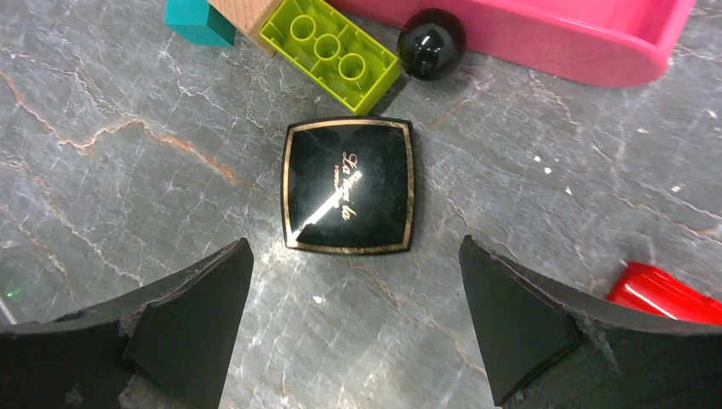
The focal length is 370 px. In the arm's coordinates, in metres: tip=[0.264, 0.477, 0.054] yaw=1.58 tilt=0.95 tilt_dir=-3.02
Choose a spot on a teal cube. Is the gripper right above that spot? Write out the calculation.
Teal cube: pixel (194, 19)
Spot straight below the gripper: (363, 244)
Offset right in the picture ≈ -0.085 m
Offset up in the picture ≈ 0.113 m
Picture right, in the arm's axes = (cos(yaw), sin(yaw)) = (cos(1.58), sin(1.58)) = (-0.009, 1.000)
Picture up, in the arm's axes = (-sin(yaw), cos(yaw)) = (-1.000, -0.009)
Move = offset right × picture right + offset up × picture up = -0.085 × (-0.009, 1.000) + 0.113 × (-1.000, -0.009) = (-0.112, -0.086) m
New position = tip + move = (0.264, 0.477) + (-0.112, -0.086) = (0.152, 0.391) m
Length of the move = √((-0.112)² + (-0.086)²) = 0.141 m
Lined up (within 0.02 m)? 0.141 ≥ 0.02, so no
